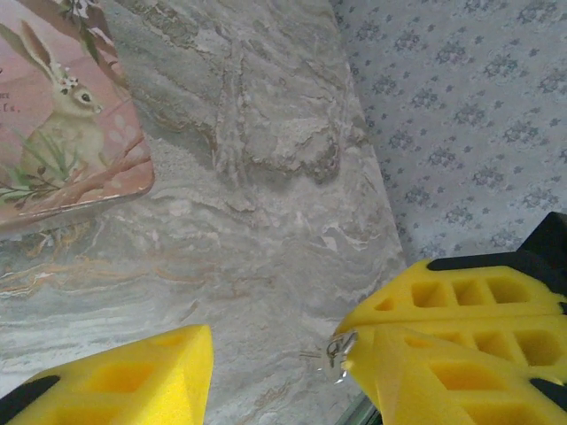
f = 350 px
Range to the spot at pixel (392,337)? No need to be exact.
8 cm
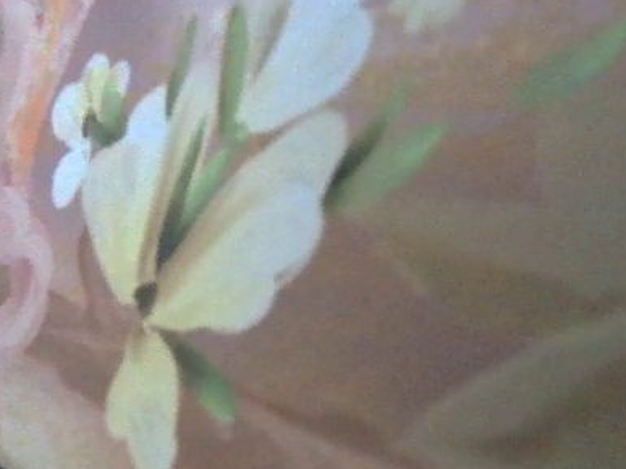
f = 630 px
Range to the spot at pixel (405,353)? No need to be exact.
6 cm
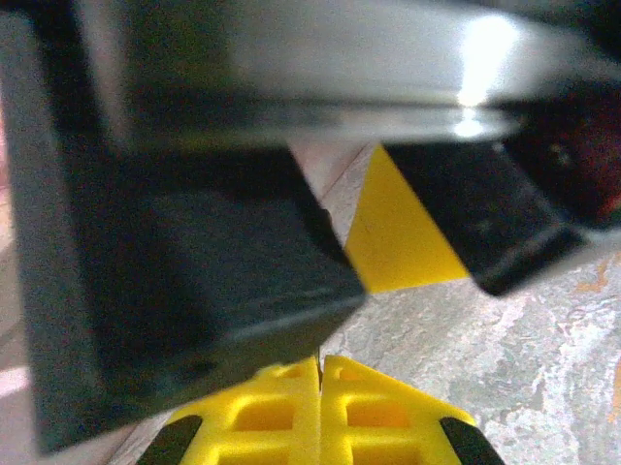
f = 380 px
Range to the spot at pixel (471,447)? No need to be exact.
6 cm
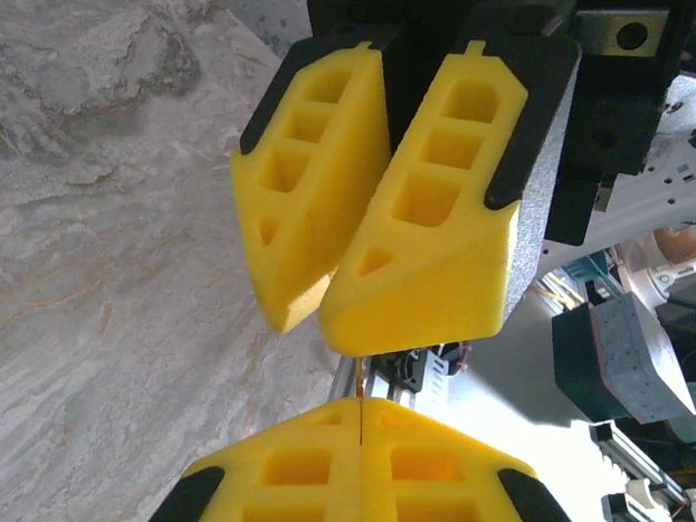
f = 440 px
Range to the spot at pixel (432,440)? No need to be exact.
7 cm
